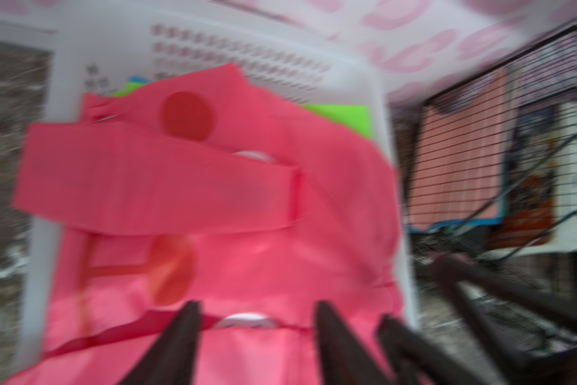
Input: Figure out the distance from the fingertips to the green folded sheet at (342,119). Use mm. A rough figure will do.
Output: about 174mm
